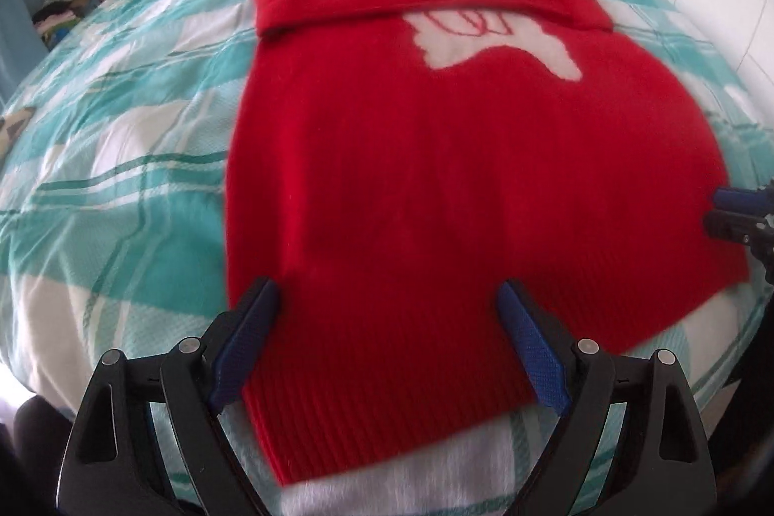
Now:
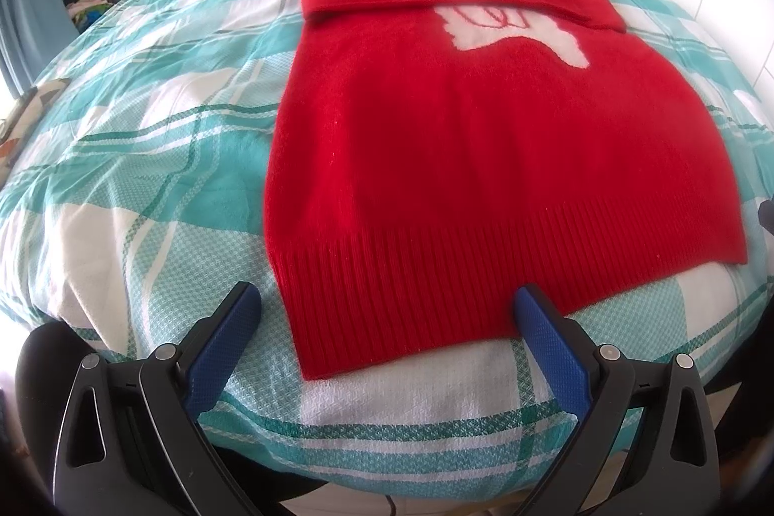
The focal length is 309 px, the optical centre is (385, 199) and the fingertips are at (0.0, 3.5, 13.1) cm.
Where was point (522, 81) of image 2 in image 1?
[507, 101]
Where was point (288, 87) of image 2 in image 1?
[239, 124]
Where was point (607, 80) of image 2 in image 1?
[601, 91]
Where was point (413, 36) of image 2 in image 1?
[379, 51]
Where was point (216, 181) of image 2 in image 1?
[168, 251]
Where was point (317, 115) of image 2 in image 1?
[272, 157]
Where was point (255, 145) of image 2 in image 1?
[206, 208]
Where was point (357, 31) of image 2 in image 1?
[317, 49]
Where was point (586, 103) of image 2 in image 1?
[579, 122]
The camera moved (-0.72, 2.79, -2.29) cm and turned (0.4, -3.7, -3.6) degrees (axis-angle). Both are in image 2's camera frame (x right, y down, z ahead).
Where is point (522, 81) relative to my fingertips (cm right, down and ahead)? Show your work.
In image 1: (507, 101)
Lens distortion: too large to triangulate
Depth ≈ 16.4 cm
Right of the camera ≈ 8.3 cm
Down from the camera ≈ -7.1 cm
From the fingertips = (right, down, depth) − fingertips = (8.3, -7.1, 16.4) − (0.0, 3.5, 13.1) = (8.3, -10.6, 3.3) cm
Between the fingers? no
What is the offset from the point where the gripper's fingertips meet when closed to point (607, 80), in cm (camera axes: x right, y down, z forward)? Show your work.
In image 1: (601, 91)
Lens distortion: too large to triangulate
Depth ≈ 16.9 cm
Right of the camera ≈ 16.1 cm
Down from the camera ≈ -8.7 cm
From the fingertips = (right, down, depth) − fingertips = (16.1, -8.7, 16.9) − (0.0, 3.5, 13.1) = (16.1, -12.2, 3.8) cm
Between the fingers? no
